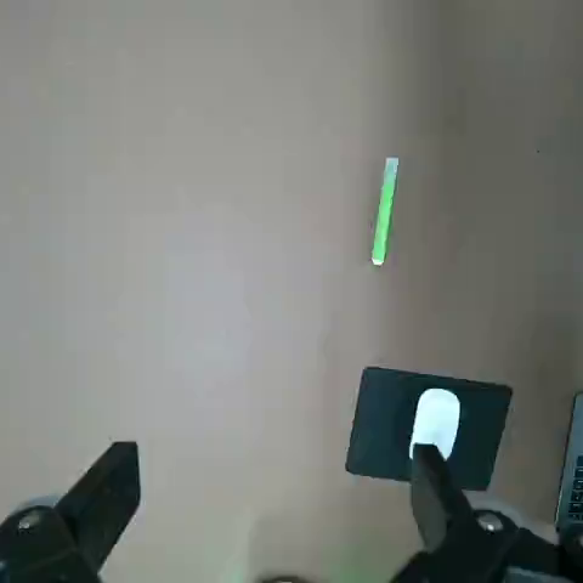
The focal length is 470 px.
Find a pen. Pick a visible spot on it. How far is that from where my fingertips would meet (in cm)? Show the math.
Where the fingertips would meet: at (278, 451), depth ≈ 15.6 cm
Pen: at (383, 211), depth ≈ 58.8 cm
Ahead = object depth − fingertip depth = 58.8 − 15.6 = 43.2 cm
Right of the fingertips ≈ 10.8 cm
Down from the fingertips ≈ -15.8 cm
Total distance = √(ahead² + right² + down²) = √(43.2² + 10.8² + (-15.8)²) = 47.2 cm
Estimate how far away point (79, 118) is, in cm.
58.4
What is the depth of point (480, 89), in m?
0.567
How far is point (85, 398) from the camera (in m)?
0.658
